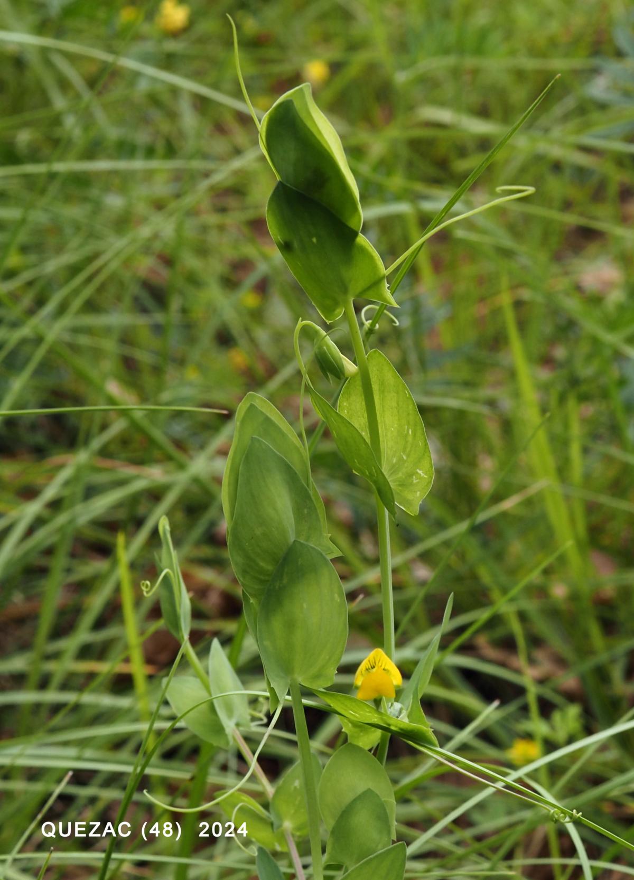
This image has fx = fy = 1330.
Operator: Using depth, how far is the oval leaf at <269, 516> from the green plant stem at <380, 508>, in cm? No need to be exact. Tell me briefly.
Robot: The distance is about 2 cm.
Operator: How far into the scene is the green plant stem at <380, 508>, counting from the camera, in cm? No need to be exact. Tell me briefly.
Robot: Depth: 23 cm.
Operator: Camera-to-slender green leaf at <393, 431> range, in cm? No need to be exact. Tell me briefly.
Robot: Looks like 24 cm.
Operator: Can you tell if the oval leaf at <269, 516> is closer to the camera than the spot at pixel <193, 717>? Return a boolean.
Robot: true
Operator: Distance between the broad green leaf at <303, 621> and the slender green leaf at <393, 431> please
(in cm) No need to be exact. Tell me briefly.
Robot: Estimated: 4 cm.
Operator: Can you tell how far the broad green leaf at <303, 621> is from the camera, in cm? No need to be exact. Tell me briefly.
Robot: Depth: 22 cm.
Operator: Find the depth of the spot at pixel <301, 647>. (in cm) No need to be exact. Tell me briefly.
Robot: 23 cm or so.
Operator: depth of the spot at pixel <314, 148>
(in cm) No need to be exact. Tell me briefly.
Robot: 21 cm, roughly.
